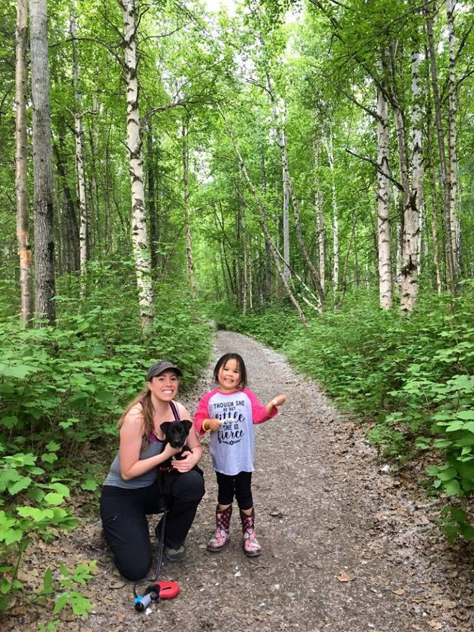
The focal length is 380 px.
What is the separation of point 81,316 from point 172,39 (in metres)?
14.7

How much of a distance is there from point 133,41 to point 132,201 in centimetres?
318

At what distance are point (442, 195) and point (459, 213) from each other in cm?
431

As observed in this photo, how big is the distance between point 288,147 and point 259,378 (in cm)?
1479

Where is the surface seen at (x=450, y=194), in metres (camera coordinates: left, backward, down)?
(-4.68, -8.22, -2.66)

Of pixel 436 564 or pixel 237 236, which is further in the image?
pixel 237 236

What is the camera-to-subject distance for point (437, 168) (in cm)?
1673

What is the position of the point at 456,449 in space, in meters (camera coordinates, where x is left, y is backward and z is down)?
(-1.62, -2.77, 0.98)

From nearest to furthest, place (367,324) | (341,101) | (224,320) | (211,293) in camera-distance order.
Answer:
(367,324) → (341,101) → (224,320) → (211,293)

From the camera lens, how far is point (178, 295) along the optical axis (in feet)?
33.2

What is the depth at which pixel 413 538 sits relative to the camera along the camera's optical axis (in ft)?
10.3

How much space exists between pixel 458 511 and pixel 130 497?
241cm

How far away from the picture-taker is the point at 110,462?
3.90 metres

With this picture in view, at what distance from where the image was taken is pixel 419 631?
2.36 metres

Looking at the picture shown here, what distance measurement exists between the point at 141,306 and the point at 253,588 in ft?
14.3

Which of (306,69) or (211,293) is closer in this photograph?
(306,69)

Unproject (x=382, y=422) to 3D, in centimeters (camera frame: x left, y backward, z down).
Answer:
(-185, -479, 136)

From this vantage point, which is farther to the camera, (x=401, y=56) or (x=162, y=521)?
(x=401, y=56)

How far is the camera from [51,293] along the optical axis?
5.46 metres

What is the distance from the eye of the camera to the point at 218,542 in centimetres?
315

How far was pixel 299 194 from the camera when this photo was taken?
73.2 ft

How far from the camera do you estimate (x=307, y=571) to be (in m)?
2.95

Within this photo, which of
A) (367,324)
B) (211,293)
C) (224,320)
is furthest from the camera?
(211,293)
